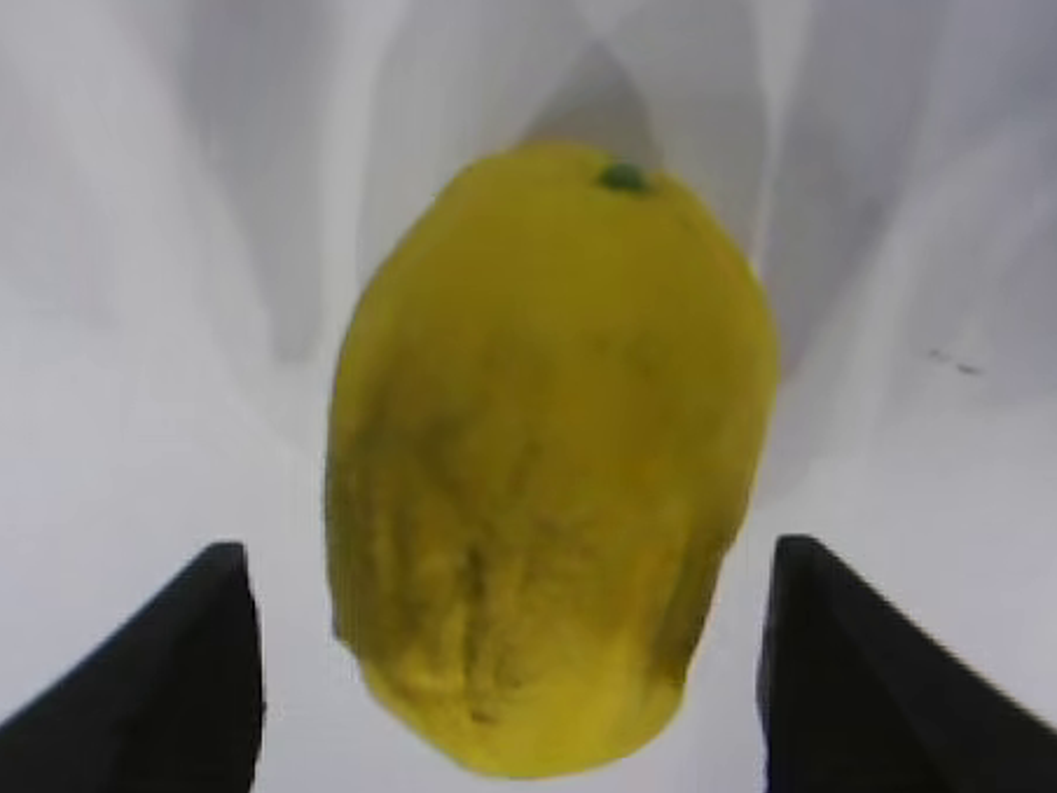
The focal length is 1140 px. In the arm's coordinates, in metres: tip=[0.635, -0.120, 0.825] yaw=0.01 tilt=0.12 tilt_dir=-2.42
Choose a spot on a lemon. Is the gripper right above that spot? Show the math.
Lemon: pixel (543, 457)
Spot straight below the gripper: (504, 619)
Gap right in the picture: about 0.004 m
Gap up in the picture: about 0.027 m
Picture right, in the arm's axes = (cos(yaw), sin(yaw)) = (cos(0.01), sin(0.01)) = (1.000, 0.010)
Picture up, in the arm's axes = (-sin(yaw), cos(yaw)) = (-0.010, 1.000)
Move = gap right * picture right + gap up * picture up = 0.004 * (1.000, 0.010) + 0.027 * (-0.010, 1.000) = (0.004, 0.027) m
New position = tip + move = (0.635, -0.120) + (0.004, 0.027) = (0.639, -0.093) m
Distance to move = sqrt(0.004^2 + 0.027^2) = 0.027 m
Lined up (within 0.02 m)? 0.027 >= 0.02, so no
